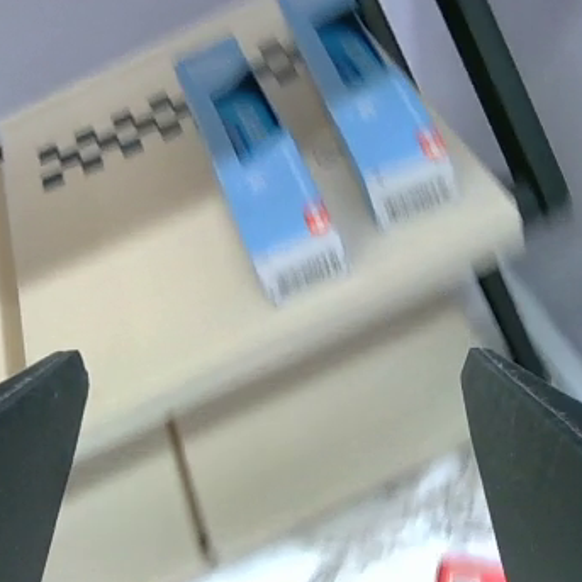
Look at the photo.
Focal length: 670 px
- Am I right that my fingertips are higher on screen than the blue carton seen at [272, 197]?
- No.
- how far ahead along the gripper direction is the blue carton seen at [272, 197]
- Close to 0.124m.
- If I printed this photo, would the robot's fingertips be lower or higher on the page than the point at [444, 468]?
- In the photo, the robot's fingertips appear higher than the point at [444, 468].
